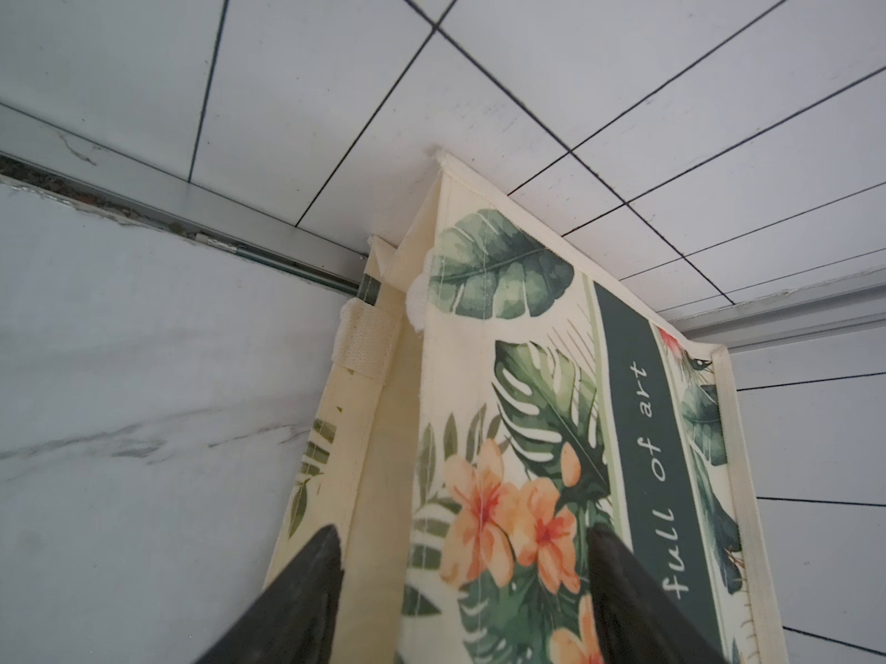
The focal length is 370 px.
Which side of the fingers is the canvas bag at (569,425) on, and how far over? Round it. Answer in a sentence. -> The lateral move that lines the hand up with the canvas bag is 4cm right.
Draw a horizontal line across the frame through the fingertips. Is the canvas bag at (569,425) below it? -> No.
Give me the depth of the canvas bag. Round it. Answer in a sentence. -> The canvas bag appears at a camera distance of 16cm.
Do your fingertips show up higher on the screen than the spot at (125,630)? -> Yes.
